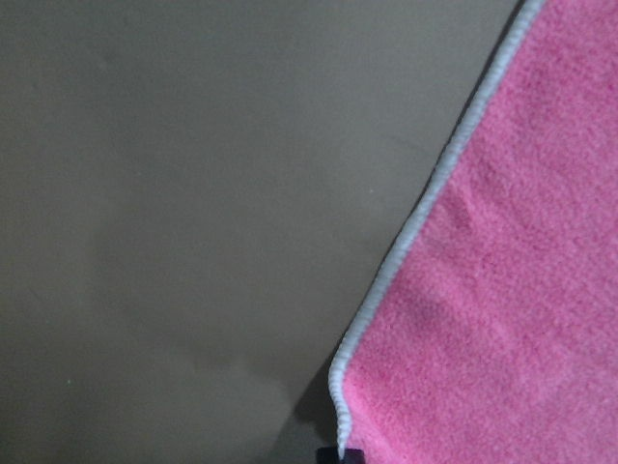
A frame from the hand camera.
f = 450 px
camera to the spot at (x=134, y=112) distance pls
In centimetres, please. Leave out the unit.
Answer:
17.8
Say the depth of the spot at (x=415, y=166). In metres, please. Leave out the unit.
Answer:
0.175
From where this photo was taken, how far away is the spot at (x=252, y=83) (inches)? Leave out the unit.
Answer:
6.9
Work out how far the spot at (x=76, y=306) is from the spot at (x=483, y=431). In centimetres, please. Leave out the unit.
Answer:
17.0
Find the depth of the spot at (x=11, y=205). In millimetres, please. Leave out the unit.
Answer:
182
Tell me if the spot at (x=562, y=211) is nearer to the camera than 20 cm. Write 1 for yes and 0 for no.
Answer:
1
